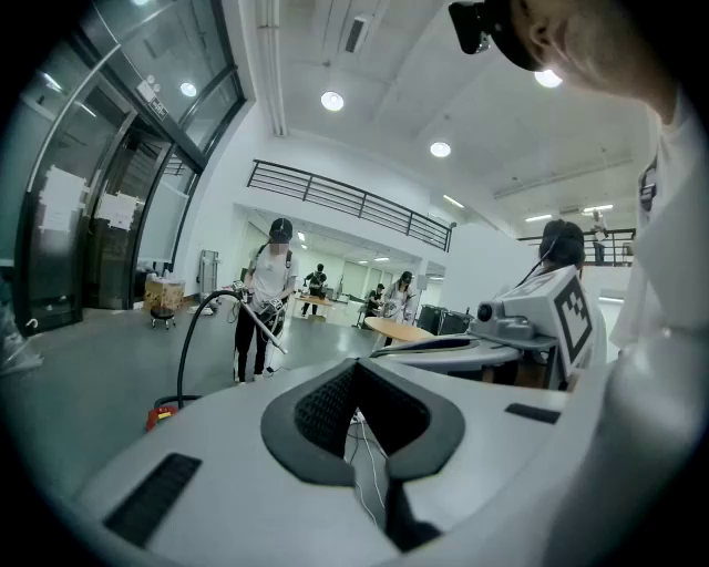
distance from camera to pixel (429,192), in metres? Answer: 4.925 m
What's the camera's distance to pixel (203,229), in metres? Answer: 2.492 m
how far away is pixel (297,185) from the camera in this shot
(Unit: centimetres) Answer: 383.4 cm
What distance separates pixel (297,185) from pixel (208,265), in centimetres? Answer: 282.1 cm
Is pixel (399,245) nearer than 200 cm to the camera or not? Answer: no
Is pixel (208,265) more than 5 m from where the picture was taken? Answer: no
